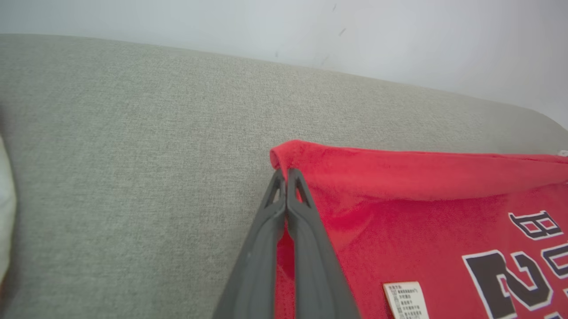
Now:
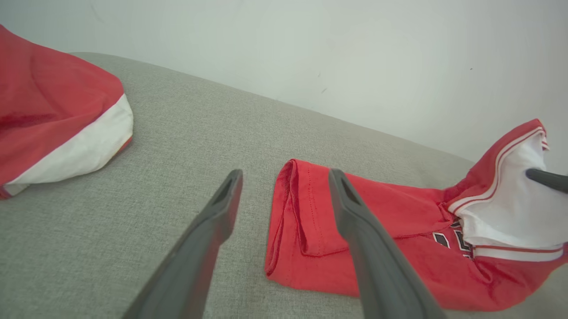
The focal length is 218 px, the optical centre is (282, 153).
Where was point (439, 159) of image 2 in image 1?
[518, 124]
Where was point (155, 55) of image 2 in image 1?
[89, 13]
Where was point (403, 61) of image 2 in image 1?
out of view
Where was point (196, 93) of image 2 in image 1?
[146, 91]
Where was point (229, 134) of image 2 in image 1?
[219, 187]
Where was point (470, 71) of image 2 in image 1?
out of view
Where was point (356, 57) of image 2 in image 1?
out of view
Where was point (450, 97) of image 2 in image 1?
[517, 21]
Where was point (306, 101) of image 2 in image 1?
[321, 49]
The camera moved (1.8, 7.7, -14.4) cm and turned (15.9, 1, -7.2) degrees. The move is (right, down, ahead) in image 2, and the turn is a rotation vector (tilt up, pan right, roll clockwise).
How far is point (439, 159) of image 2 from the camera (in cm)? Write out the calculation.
Match in image 1: (518, 124)
Lens distortion: too large to triangulate
Depth by eye ~ 46.5 cm
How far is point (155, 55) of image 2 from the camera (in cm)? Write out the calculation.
Match in image 1: (89, 13)
Lens distortion: too large to triangulate
Depth by eye ~ 52.4 cm
